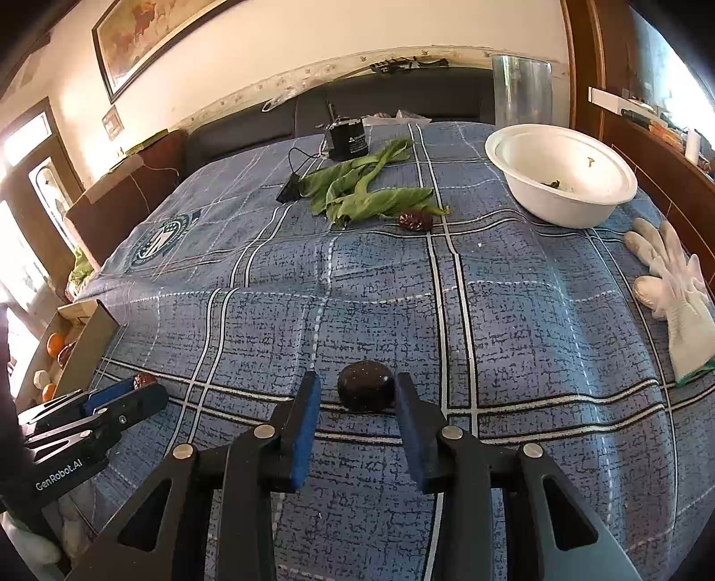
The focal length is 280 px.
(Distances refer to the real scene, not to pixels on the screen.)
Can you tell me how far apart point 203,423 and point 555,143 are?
390 millimetres

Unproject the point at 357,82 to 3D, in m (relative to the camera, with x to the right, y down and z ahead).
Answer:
(0.020, -0.976, 0.886)

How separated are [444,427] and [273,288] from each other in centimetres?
14.7

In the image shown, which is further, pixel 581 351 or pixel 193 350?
pixel 193 350

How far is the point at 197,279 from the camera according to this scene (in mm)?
230

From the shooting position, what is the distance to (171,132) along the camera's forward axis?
1240 mm

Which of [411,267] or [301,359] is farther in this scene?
[411,267]

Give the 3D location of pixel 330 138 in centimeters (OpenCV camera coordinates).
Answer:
(-3.1, -23.5, 32.7)

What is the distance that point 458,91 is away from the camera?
0.789 meters

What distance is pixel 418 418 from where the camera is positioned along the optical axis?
83 millimetres

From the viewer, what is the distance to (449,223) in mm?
203

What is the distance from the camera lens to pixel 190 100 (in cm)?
116.5

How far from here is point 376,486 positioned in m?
0.101

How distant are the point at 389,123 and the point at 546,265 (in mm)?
750

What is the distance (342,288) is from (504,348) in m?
0.103

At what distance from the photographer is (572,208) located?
147 mm

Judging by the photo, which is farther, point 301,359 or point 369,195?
point 369,195

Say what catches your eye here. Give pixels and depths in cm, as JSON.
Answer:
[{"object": "dark round fruit", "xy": [365, 385], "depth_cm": 11.9}, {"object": "blue plaid cloth", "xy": [514, 312], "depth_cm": 13.0}, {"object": "white bowl", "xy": [558, 206], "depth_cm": 15.5}]
